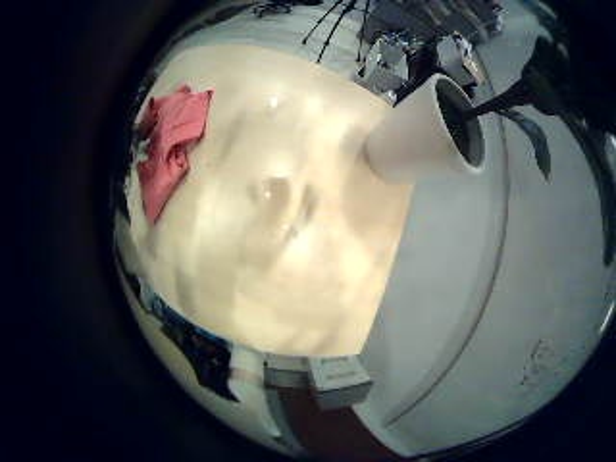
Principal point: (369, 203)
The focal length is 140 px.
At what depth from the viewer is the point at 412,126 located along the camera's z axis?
0.657ft

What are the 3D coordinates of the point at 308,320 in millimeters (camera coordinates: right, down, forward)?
(-147, 281, 269)

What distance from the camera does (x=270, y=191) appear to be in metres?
0.247

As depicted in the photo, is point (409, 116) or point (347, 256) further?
point (347, 256)

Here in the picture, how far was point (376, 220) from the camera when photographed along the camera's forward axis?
35.5 centimetres

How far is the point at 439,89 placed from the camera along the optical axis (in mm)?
217

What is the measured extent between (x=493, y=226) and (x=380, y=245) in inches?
21.76

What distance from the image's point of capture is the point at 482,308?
0.423 meters

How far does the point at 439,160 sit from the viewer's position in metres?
0.202

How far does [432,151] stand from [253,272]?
396 millimetres

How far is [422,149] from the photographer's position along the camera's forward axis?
0.206m

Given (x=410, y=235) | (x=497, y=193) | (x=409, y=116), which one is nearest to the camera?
(x=409, y=116)

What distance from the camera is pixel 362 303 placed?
13.18 inches

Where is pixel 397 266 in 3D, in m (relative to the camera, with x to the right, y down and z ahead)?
(0.180, 0.414, 0.892)

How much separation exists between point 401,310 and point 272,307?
2.518 feet

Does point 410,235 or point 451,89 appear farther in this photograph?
point 410,235

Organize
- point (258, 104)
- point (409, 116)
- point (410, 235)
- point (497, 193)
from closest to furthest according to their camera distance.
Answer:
1. point (409, 116)
2. point (258, 104)
3. point (497, 193)
4. point (410, 235)

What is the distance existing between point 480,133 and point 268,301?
22.46 inches

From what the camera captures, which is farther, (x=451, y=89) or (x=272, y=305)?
(x=272, y=305)

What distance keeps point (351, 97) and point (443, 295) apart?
88.2 centimetres

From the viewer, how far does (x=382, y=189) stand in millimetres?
364

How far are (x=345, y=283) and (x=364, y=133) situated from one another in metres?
0.372

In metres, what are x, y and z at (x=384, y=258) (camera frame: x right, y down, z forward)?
(0.037, 0.146, 0.365)
